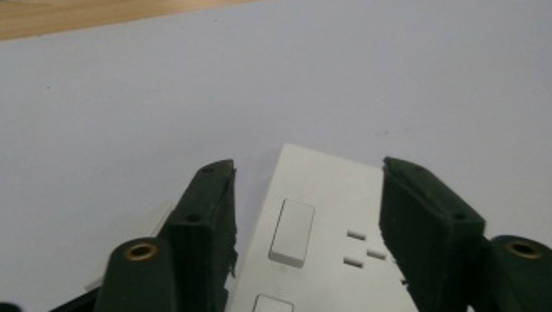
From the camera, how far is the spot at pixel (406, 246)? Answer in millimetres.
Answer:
87 mm
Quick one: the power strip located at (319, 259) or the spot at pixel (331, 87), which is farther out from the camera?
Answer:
the spot at pixel (331, 87)
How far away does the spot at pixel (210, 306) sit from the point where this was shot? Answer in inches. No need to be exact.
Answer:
3 in
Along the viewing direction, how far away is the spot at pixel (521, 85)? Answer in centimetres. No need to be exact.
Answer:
29 cm
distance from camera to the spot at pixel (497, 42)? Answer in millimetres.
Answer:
334 mm
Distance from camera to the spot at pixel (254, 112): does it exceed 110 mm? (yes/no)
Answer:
yes
